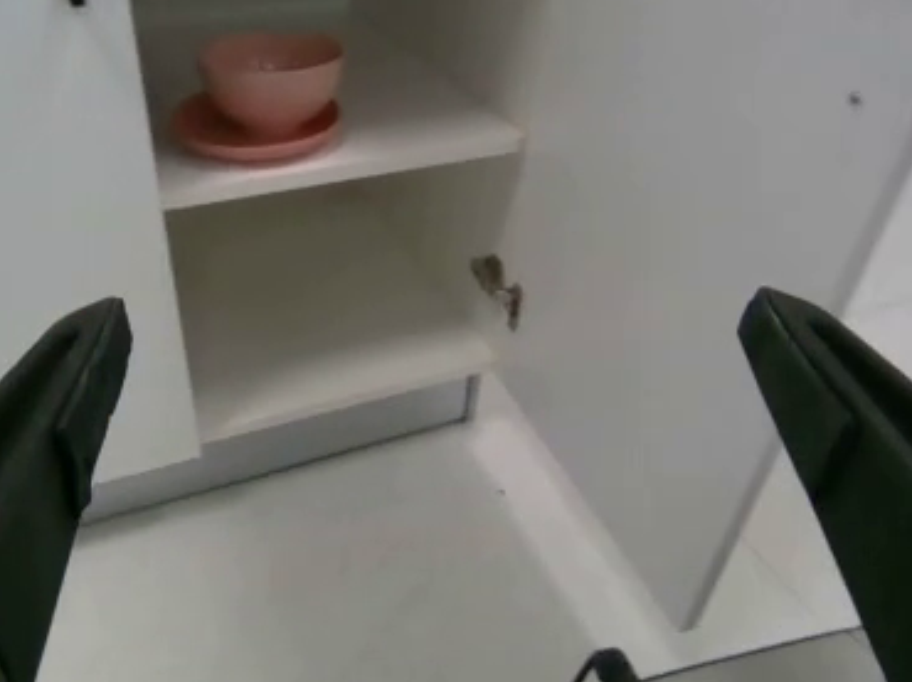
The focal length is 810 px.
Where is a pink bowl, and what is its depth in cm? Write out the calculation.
Location: (274, 99)
Opposite edges: (205, 84), (336, 84)
Apparent size = 336 - 205 = 131 px
Actual size ≈ 12.2 cm
Depth = focal length × actual size / apparent size = 810 × 12.2 / 131 = 75.4 cm
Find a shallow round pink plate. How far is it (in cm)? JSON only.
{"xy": [208, 134], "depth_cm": 75.7}
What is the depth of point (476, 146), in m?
0.816
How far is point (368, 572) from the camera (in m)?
0.885
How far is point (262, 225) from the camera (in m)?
1.143
